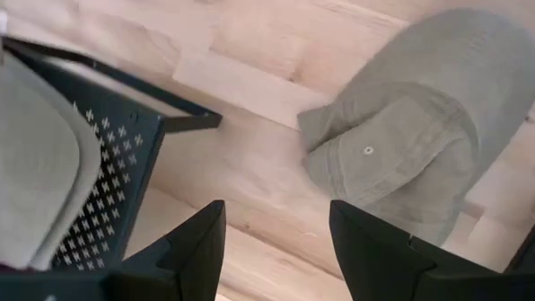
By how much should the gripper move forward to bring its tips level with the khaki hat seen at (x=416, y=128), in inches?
6 in
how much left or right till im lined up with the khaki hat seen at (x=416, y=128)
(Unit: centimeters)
right 13 cm
